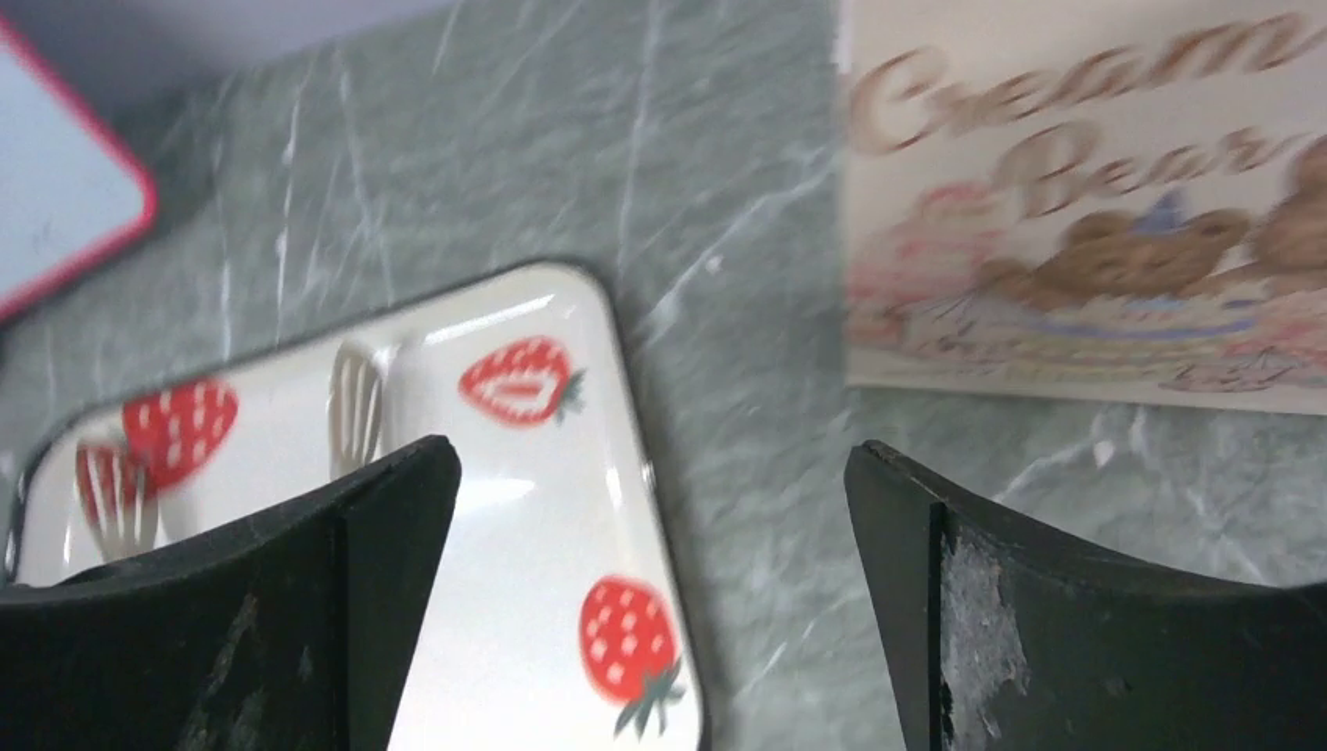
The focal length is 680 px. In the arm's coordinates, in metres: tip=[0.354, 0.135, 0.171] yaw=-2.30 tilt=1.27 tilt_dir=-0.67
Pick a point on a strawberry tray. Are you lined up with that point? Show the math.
Strawberry tray: at (550, 668)
Where the gripper would land if it went straight down: (738, 556)
Gap right in the picture ≈ -0.085 m
Gap up in the picture ≈ -0.046 m
Picture right, in the arm's axes = (cos(yaw), sin(yaw)) = (cos(-2.30), sin(-2.30)) = (-0.666, -0.746)
Picture up, in the arm's axes = (-sin(yaw), cos(yaw)) = (0.746, -0.666)
Move = gap right · picture right + gap up · picture up = -0.085 · (-0.666, -0.746) + (-0.046) · (0.746, -0.666) = (0.022, 0.094) m
Target = tip + move = (0.354, 0.135) + (0.022, 0.094) = (0.376, 0.229) m
Length of the move = √(0.022² + 0.094²) = 0.097 m
Lined up (within 0.02 m)? 0.097 ≥ 0.02, so no
